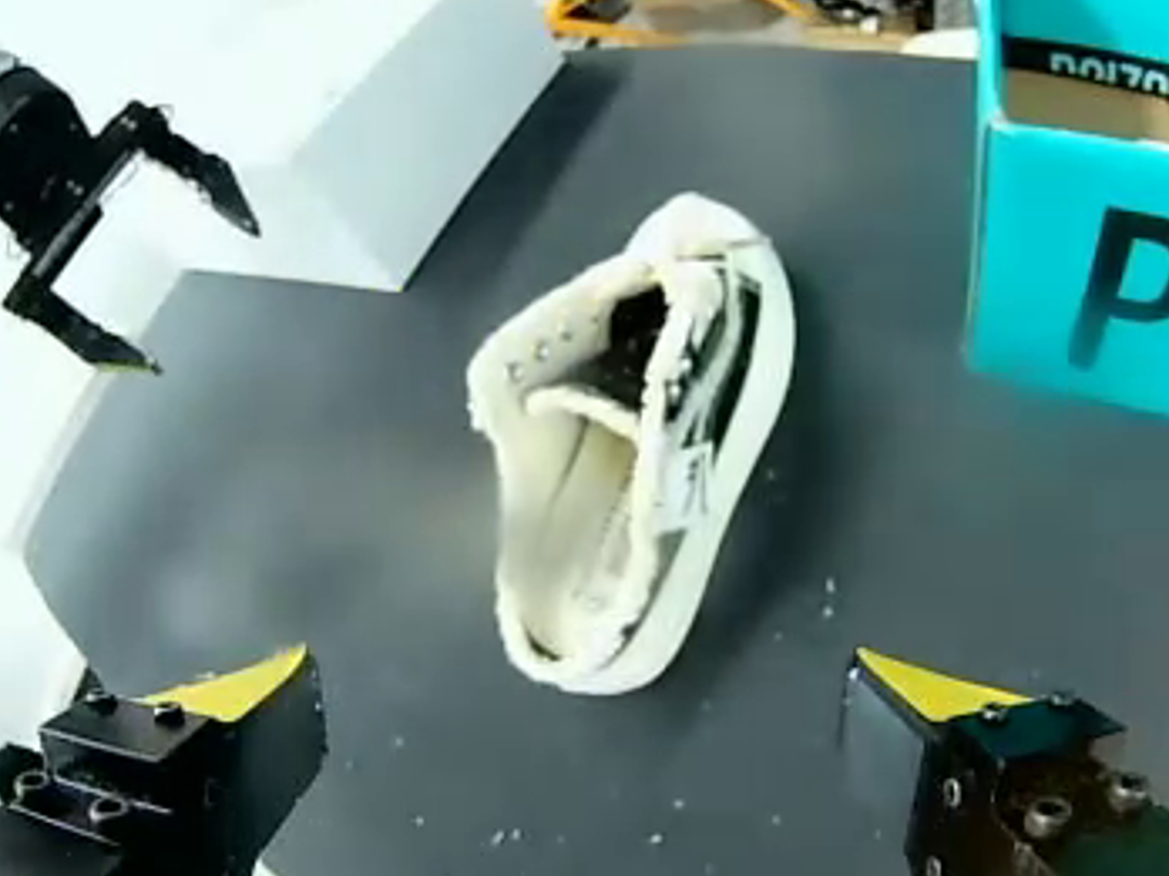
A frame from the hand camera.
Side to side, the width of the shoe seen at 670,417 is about 13 centimetres.
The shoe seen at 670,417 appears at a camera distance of 27 centimetres.
